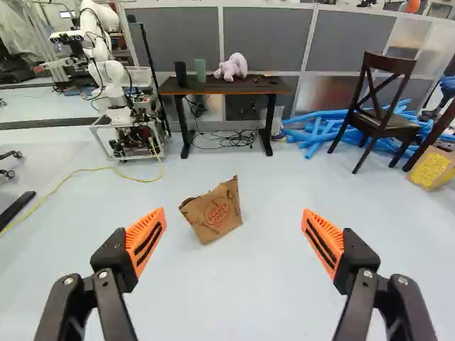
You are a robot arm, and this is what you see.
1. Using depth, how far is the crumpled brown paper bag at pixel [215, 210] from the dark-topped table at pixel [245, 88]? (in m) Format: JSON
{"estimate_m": 1.02}
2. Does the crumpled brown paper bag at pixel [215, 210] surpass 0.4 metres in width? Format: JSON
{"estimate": false}
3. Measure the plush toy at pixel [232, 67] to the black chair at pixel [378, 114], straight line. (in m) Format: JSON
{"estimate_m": 1.26}
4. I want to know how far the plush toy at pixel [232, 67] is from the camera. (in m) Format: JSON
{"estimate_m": 1.51}
